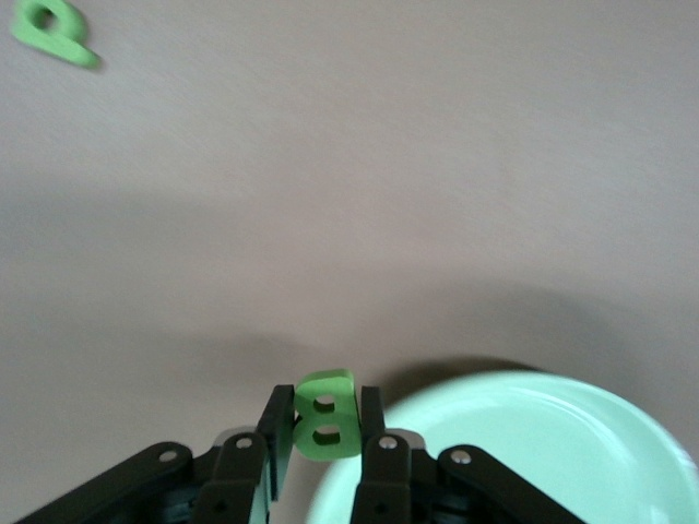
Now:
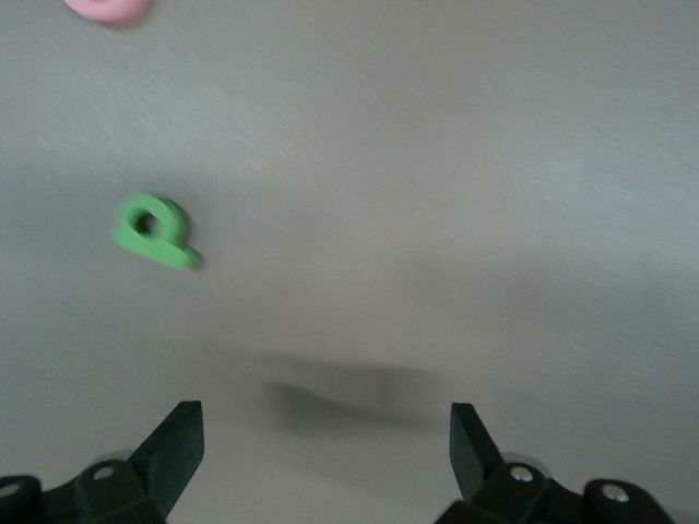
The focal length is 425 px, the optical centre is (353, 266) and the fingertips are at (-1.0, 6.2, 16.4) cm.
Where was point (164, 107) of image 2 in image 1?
out of view
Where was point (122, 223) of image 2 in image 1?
[20, 16]
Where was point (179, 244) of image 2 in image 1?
[78, 42]
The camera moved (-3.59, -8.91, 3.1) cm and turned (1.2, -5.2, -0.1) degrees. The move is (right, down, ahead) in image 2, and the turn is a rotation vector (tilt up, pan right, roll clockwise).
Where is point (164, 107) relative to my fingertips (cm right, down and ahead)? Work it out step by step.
Same point in image 1: out of view, so can't triangulate
Depth ≈ 17.1 cm
Right of the camera = (x - centre x) · depth / focal length = (164 - 353) · 17.1 / 425 = -7.6 cm
Down from the camera = (y - centre y) · depth / focal length = (107 - 266) · 17.1 / 425 = -6.4 cm
From the fingertips = (right, down, depth) - fingertips = (-7.6, -6.4, 17.1) - (-1.0, 6.2, 16.4) = (-6.6, -12.6, 0.7) cm
Would closing now pinch that exact spot? no
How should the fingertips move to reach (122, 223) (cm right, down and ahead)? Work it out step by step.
Same point in image 1: (20, 16)
Lens distortion: small
With the camera's turn undone = (20, 16) rotated by (-1.2, 5.2, 0.1) degrees = (82, 42)
Disparity in y = 42 - 223 = -181 px
Pixels from centre = 42 - 266 = -224 px
Depth = (focal length · move down - pixels from centre · move ahead) / disparity = (425 · (-8.91) - (-224) · 3.1) / (-181) = (-3786.75 - (-694.4)) / (-181) = -3092.35 / (-181) = 17.1 cm
Right of the camera = (x - centre x) · depth / focal length = (122 - 353) · 17.1 / 425 = -9.3 cm
Down from the camera = (y - centre y) · depth / focal length = (223 - 266) · 17.1 / 425 = -1.7 cm
From the fingertips = (right, down, depth) - fingertips = (-9.3, -1.7, 17.1) - (-1.0, 6.2, 16.4) = (-8.3, -7.9, 0.7) cm
Would closing now pinch that exact spot? no
